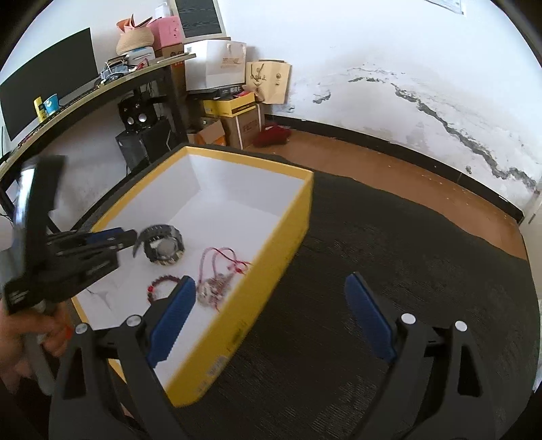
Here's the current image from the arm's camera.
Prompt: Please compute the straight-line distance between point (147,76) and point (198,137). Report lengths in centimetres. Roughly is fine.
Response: About 52 cm.

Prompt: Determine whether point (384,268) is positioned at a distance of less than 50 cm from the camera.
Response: Yes.

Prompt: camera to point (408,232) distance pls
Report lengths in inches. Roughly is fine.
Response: The depth is 12 in.

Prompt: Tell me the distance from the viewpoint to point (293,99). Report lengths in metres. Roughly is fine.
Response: 1.42 m from the camera.

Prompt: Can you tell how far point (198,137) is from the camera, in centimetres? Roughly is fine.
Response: 107 cm from the camera.

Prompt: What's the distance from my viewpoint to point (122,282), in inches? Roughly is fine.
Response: 11 in or so.

